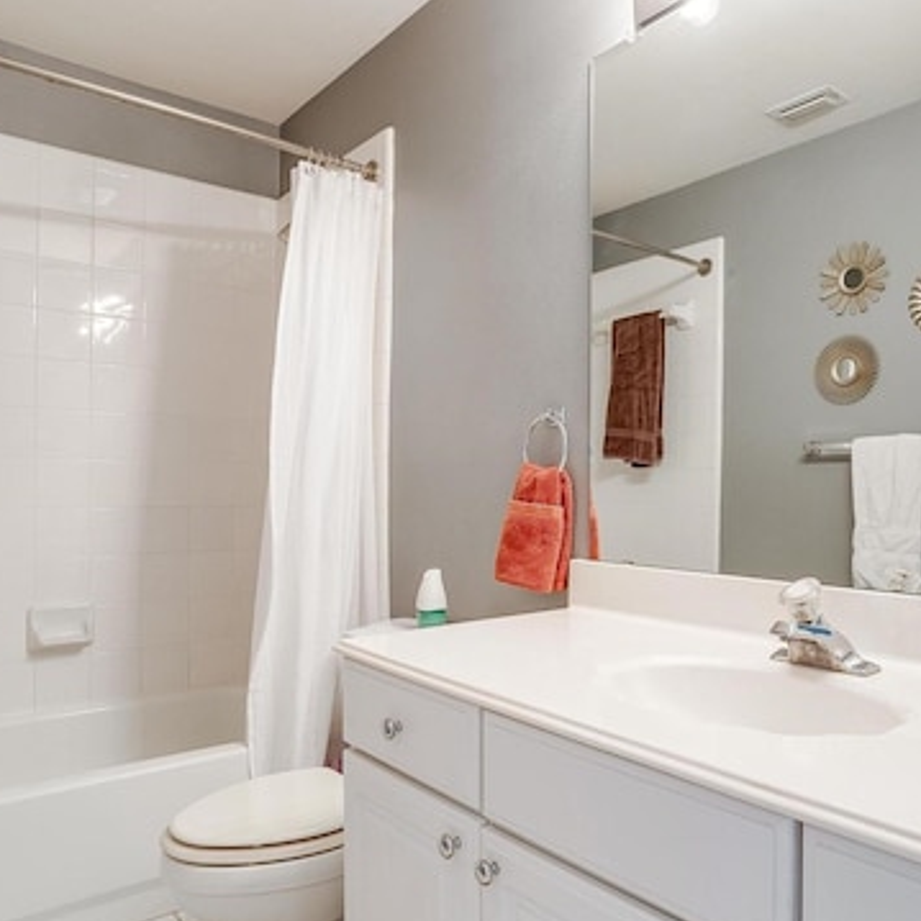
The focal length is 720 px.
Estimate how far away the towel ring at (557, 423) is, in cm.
158.3
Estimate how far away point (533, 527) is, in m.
1.521
